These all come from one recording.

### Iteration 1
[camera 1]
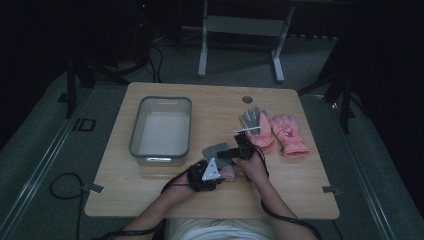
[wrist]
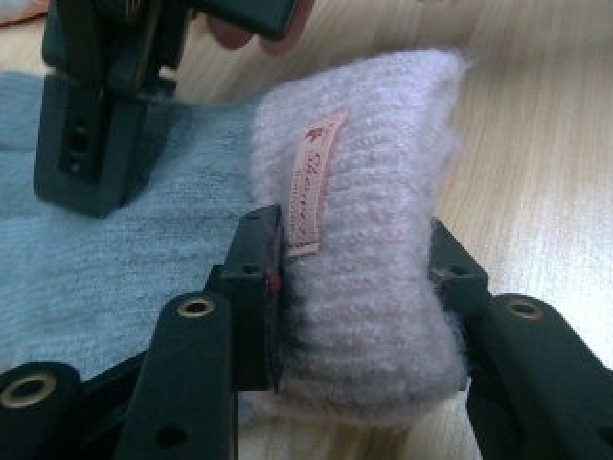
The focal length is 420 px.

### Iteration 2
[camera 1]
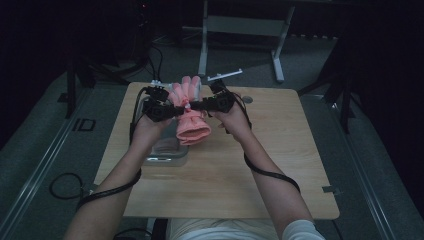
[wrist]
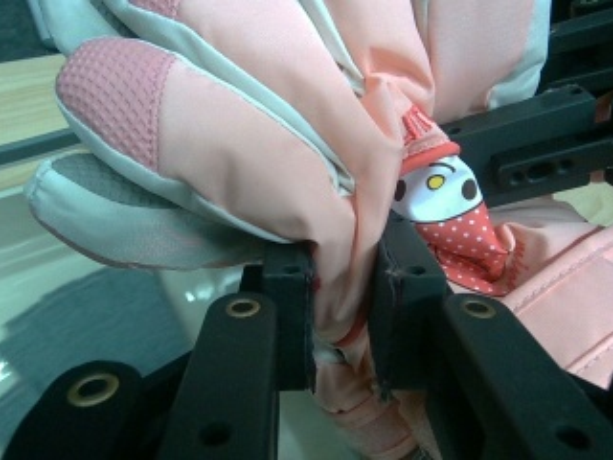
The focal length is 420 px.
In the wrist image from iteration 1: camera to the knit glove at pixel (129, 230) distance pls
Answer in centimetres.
12.7
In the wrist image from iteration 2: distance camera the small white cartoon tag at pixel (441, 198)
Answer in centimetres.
8.7
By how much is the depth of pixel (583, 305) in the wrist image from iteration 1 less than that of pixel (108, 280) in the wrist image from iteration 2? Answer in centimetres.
16.9
